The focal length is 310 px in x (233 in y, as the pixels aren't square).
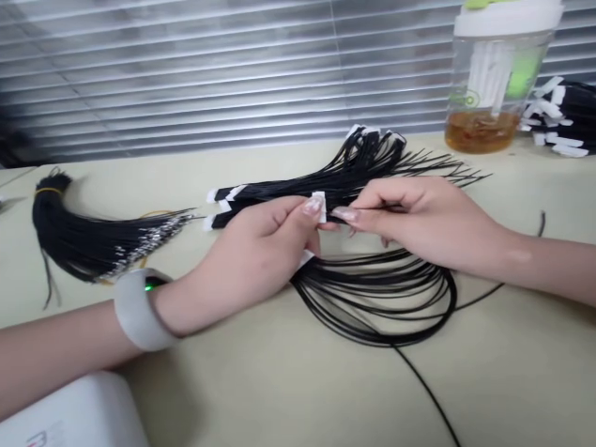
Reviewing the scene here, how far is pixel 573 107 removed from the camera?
0.27m

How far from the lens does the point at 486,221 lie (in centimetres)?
16.8

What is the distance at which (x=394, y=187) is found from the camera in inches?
7.42

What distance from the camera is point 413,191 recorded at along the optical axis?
18.3 centimetres

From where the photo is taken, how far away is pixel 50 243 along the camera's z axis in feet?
1.09

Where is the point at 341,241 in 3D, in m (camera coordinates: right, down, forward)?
(0.037, 0.019, 0.252)

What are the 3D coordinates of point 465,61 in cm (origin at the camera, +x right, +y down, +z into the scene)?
(16.4, -21.2, 26.3)

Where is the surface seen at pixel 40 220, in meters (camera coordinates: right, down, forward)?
(-0.266, -0.007, 0.359)

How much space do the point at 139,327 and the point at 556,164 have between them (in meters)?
0.39

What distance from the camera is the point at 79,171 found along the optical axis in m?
0.48

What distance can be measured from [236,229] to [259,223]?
0.048ft

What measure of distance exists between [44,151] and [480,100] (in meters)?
0.67

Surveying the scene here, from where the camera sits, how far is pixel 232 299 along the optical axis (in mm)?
185

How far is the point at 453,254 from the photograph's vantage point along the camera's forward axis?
0.17 meters

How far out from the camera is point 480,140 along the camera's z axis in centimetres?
32.3
